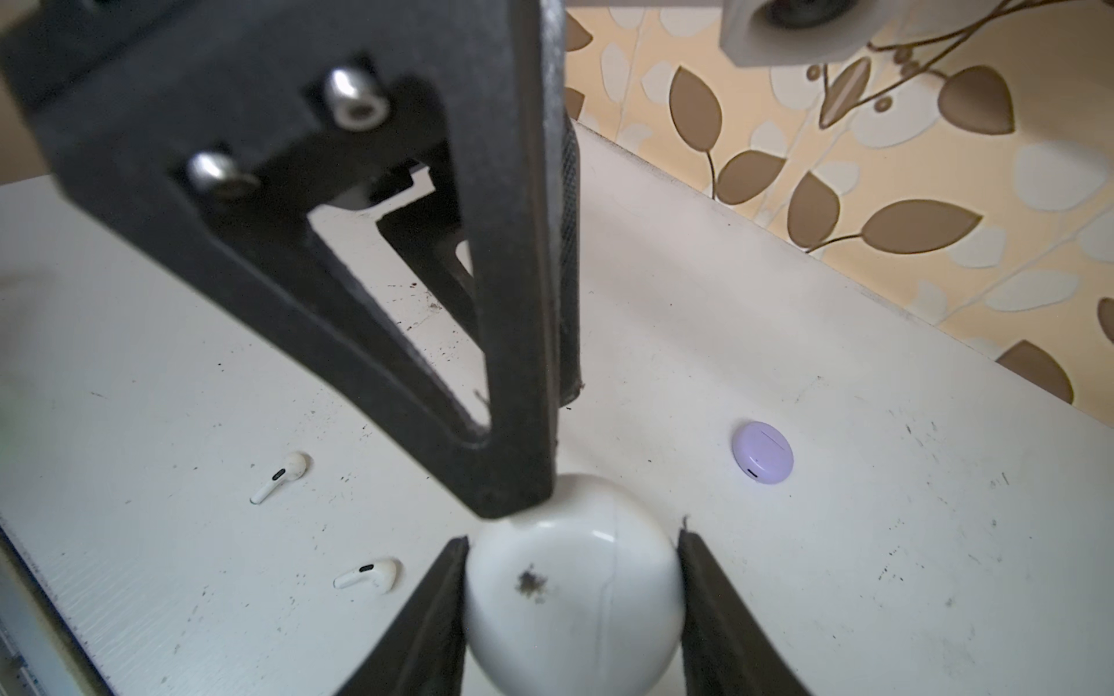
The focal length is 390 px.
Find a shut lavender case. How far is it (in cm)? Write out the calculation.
Pixel: (761, 450)
Edges: (743, 471), (781, 433)
Size in pixels = √((781 - 743)² + (471 - 433)²) = 54 px
Physical size ≈ 4.7 cm
Distance from the camera = focal length · physical size / size in pixels = 390 · 4.7 / 54 = 33.9 cm
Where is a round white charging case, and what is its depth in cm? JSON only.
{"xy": [572, 601], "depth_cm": 7.8}
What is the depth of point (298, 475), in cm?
25.1
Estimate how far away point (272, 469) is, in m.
0.254
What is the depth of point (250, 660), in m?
0.200
